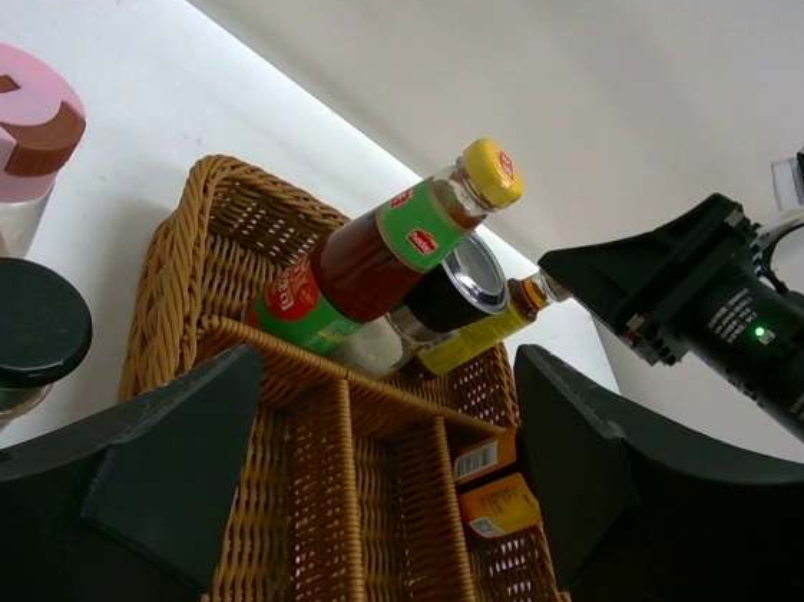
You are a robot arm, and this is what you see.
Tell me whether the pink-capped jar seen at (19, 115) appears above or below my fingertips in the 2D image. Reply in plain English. In the 2D image, the pink-capped jar seen at (19, 115) is above the fingertips.
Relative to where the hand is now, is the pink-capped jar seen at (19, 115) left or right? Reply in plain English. To line up with the pink-capped jar seen at (19, 115), the gripper must shift left.
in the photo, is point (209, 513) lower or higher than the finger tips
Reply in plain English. Point (209, 513) is lower in the photo.
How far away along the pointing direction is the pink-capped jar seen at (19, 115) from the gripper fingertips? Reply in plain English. The along-axis distance from the fingertips to the pink-capped jar seen at (19, 115) works out to 8.3 centimetres.
